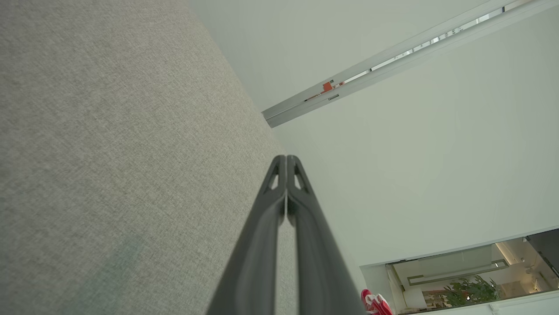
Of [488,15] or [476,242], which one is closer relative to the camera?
[488,15]

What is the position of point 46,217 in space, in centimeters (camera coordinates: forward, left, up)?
(11.0, 12.8, -3.7)

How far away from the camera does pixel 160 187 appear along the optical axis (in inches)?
6.82

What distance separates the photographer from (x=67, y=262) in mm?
112

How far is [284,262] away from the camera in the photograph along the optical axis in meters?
0.28

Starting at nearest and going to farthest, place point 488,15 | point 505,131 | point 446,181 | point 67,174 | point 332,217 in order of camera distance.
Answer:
1. point 67,174
2. point 488,15
3. point 505,131
4. point 446,181
5. point 332,217

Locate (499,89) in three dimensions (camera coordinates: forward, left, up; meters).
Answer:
(0.610, -0.664, 0.183)

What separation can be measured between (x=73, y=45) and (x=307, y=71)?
58.8 cm

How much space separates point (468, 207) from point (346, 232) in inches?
20.11

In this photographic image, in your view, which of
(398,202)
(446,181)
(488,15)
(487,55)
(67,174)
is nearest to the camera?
(67,174)

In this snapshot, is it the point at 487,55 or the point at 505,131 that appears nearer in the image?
the point at 487,55

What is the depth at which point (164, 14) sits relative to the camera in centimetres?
26.5

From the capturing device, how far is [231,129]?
293mm

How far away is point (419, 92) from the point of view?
648 mm

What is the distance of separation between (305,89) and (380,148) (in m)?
0.35

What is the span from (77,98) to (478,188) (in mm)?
1138

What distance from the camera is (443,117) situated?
2.221 ft

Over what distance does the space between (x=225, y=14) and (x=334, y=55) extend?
0.34 metres

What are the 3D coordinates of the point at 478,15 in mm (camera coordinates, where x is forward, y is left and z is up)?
(526, -522, 353)

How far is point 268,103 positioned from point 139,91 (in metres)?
0.56

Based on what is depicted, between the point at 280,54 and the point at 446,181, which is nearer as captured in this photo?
the point at 280,54

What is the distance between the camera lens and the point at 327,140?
0.78 metres

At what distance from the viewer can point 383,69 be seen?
2.072 feet
